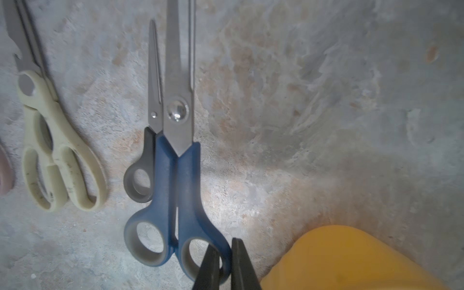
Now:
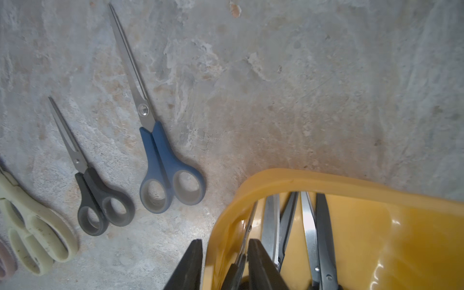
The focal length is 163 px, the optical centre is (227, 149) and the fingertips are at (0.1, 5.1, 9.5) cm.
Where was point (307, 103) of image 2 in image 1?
[433, 184]
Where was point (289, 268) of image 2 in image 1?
out of view
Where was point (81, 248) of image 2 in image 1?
[107, 202]
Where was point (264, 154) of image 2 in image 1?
[360, 208]
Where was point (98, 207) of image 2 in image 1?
[154, 174]
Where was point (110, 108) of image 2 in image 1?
[223, 76]
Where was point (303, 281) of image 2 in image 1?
out of view
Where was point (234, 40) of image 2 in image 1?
[408, 85]
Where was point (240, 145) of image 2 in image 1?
[343, 188]
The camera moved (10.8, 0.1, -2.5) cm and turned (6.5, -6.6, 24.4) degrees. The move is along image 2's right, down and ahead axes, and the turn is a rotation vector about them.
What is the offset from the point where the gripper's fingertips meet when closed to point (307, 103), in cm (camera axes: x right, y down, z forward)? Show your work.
Match in image 1: (433, 184)
Lens distortion: small
Without the rotation = (433, 184) rotated by (-6.5, 6.6, -24.4) degrees = (489, 101)
Parallax in x = 489 - 307 = 182 px
Pixels from centre = 489 - 227 = 262 px
Depth = (focal length * move right - pixels from centre * move ahead) / parallax = (163 * 10.8 - 262 * (-2.5)) / 182 = (1760.4 - (-655)) / 182 = 2415.4 / 182 = 13.3 cm
Right of the camera: about 6.6 cm
Down from the camera: about -3.5 cm
From the fingertips = (right, down, depth) - fingertips = (6.6, -3.5, 13.3) - (0.1, 5.1, 9.5) = (6.5, -8.6, 3.8) cm
Would the fingertips close on that exact spot? no
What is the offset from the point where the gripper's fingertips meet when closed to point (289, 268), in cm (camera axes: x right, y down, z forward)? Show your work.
Match in image 1: out of view, so can't triangulate
Depth: about 15.4 cm
Right of the camera: about 5.9 cm
Down from the camera: about 10.5 cm
From the fingertips = (right, down, depth) - fingertips = (5.9, 10.5, 15.4) - (0.1, 5.1, 9.5) = (5.8, 5.4, 5.9) cm
Would the fingertips close on that exact spot? no
